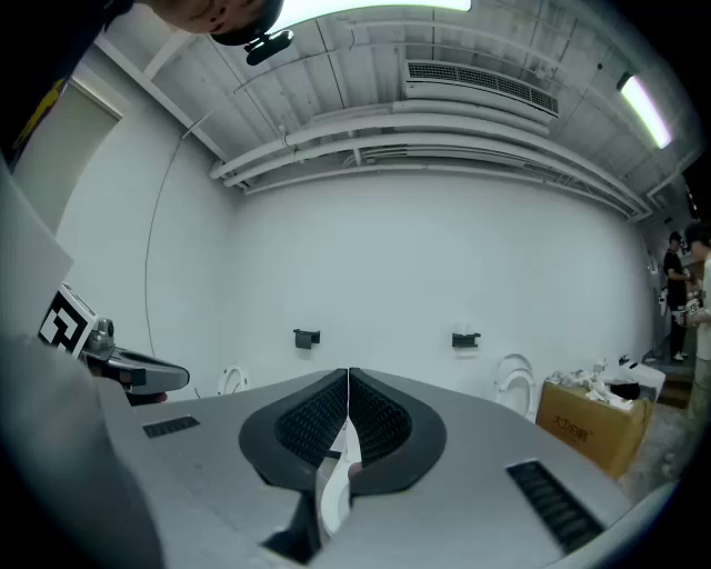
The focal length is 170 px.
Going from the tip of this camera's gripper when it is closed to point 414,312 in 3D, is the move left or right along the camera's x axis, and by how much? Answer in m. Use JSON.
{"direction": "right", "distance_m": 0.422}

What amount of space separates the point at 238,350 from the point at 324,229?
134.0 cm

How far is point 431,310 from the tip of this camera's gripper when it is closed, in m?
1.129

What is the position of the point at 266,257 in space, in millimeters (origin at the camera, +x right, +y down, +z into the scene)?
(-801, -252, 1415)

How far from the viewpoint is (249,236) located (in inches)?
59.43

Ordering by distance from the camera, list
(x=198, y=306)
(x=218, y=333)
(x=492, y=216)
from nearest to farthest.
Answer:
1. (x=492, y=216)
2. (x=198, y=306)
3. (x=218, y=333)

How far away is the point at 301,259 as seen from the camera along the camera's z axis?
134.1 centimetres

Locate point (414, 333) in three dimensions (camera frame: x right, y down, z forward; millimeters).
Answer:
(411, 333, 1085)

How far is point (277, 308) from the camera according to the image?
130.4 centimetres

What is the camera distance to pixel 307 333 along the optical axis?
1120 mm

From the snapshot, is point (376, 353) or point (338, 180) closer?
point (376, 353)

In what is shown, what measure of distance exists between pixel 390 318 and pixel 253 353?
1.183 metres

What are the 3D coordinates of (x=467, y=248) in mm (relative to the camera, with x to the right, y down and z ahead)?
(848, -276, 1117)

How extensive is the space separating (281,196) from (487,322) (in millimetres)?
2120

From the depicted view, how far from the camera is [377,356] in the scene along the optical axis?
1.104 m

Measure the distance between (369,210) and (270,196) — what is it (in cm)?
109.7

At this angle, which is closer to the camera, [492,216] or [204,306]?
[492,216]

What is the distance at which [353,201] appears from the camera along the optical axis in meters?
1.352

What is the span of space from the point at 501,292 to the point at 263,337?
1902 mm

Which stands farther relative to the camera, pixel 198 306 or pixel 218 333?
pixel 218 333

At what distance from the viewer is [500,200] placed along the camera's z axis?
1122mm

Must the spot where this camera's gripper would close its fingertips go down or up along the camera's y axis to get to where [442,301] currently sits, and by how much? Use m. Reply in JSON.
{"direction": "down", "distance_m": 0.063}

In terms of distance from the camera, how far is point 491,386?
2.522 feet

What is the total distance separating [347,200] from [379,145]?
0.523 meters

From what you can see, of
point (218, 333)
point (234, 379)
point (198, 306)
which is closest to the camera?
point (234, 379)

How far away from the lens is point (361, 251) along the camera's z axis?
49.52 inches

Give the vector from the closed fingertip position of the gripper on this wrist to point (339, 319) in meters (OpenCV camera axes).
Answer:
(-0.102, 0.196, 1.091)
